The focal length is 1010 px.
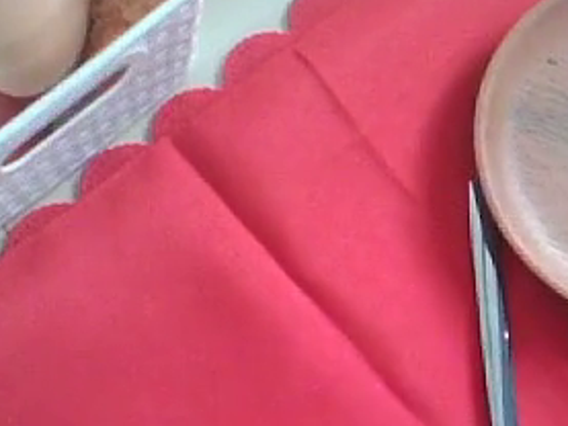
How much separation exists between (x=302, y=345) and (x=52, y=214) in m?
0.10

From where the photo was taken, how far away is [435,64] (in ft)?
1.31

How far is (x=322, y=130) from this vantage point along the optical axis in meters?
0.39

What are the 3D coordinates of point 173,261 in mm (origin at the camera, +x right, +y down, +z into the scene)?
(-40, 18, 369)

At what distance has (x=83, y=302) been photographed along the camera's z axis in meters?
0.36

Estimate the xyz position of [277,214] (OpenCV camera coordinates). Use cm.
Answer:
(-0.2, 0.0, 37.7)

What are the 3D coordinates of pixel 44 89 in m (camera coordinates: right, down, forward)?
(-0.080, -0.041, 0.342)

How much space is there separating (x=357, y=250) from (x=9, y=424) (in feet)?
0.46

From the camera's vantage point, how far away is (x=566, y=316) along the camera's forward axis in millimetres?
375

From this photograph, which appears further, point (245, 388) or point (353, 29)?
point (353, 29)

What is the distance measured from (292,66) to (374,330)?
106 millimetres

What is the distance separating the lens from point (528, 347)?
0.37 m

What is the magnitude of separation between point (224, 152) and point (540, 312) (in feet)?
0.43

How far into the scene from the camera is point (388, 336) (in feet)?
1.21

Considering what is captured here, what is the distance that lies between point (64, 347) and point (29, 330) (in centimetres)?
1.3

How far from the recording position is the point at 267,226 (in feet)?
1.23

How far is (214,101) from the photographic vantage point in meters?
0.38

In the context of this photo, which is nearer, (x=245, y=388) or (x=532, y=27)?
(x=245, y=388)

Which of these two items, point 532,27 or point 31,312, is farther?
point 532,27

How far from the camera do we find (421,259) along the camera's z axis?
37.8cm

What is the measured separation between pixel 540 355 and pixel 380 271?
0.07 m
